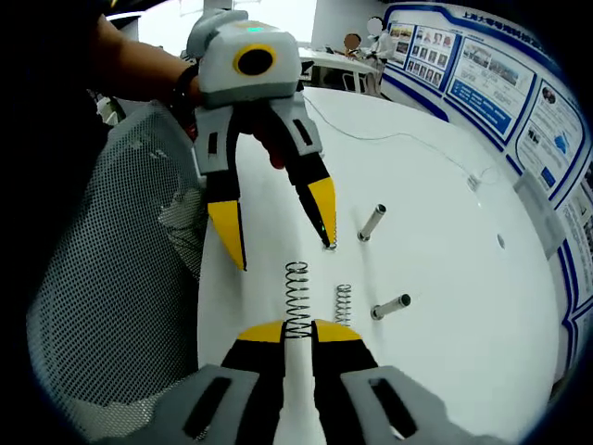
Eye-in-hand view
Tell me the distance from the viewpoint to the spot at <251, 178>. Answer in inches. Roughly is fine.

It's roughly 11 inches from the lens.

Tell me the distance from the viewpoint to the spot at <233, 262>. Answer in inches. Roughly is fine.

It's roughly 8 inches from the lens.

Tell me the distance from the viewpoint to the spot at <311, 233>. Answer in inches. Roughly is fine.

It's roughly 9 inches from the lens.

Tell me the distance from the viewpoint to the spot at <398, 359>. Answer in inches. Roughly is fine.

It's roughly 6 inches from the lens.

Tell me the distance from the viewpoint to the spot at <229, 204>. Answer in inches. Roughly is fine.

It's roughly 5 inches from the lens.

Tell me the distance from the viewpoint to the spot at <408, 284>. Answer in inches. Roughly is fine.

It's roughly 8 inches from the lens.

